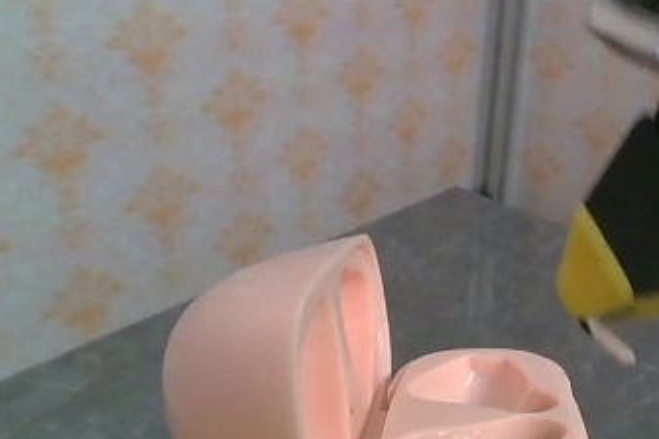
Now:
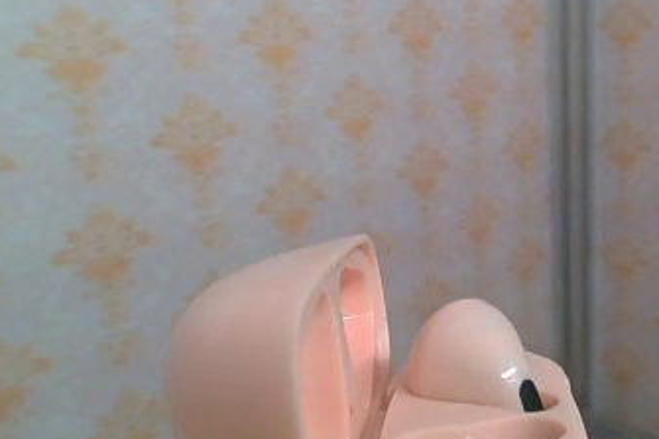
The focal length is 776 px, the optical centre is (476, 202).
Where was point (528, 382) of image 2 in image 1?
on the gripper
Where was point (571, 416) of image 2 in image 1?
on the gripper
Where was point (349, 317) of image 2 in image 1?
on the gripper
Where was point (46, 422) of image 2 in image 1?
out of view
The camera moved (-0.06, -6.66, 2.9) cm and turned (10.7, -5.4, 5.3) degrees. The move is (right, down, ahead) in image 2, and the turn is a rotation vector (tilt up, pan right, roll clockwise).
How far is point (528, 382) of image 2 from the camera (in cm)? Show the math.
Match in image 1: it moves with the camera, so can't triangulate
Estimated depth ≈ 8.1 cm
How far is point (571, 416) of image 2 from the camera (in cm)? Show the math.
Match in image 1: it moves with the camera, so can't triangulate
Estimated depth ≈ 7.7 cm
